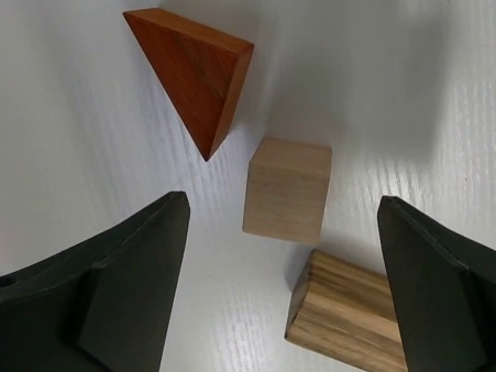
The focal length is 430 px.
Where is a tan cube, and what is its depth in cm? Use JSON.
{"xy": [290, 171], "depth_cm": 15.5}
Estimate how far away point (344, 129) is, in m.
0.177
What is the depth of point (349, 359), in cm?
18.1
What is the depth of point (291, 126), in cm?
17.9
